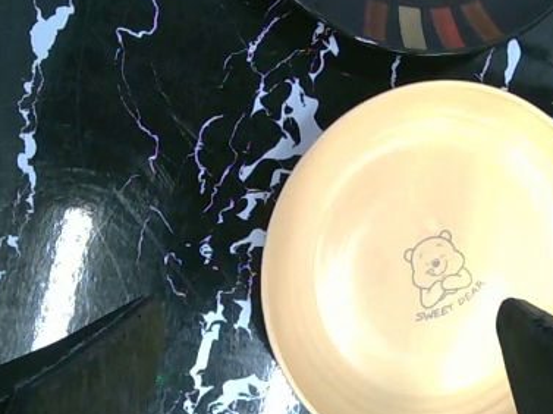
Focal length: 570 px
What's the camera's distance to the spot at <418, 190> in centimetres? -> 30.4 centimeters
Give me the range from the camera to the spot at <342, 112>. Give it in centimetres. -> 30.3 centimeters
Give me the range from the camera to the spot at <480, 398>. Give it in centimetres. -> 30.3 centimeters
